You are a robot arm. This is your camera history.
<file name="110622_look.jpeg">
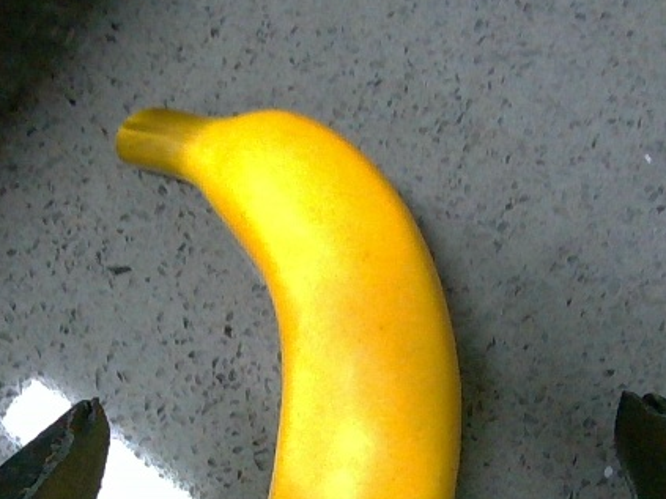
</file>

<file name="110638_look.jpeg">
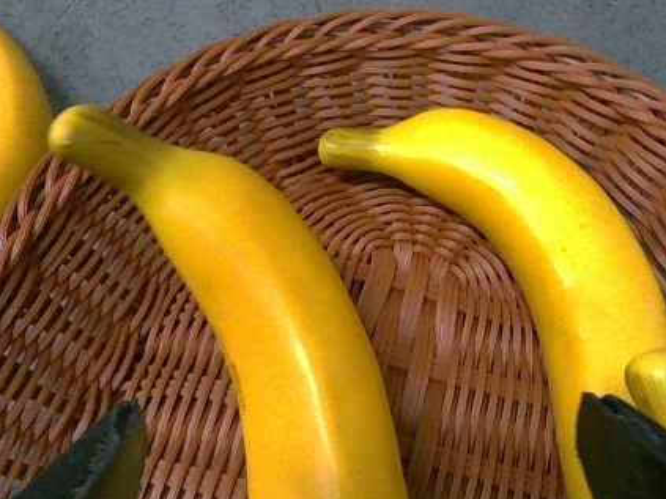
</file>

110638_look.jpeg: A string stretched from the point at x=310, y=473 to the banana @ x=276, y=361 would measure 28 millimetres.
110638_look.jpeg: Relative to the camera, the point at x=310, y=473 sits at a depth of 144 millimetres.
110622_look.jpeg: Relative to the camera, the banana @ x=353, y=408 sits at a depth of 115 millimetres.
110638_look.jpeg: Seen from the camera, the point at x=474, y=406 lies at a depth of 217 millimetres.
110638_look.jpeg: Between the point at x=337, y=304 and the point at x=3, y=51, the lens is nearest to the point at x=337, y=304.
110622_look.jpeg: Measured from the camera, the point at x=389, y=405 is 115 millimetres away.
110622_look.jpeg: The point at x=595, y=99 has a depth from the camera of 176 millimetres.
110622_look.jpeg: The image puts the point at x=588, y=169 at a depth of 169 millimetres.
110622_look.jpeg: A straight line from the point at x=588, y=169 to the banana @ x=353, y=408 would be 97 millimetres long.
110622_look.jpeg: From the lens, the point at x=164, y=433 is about 148 millimetres away.
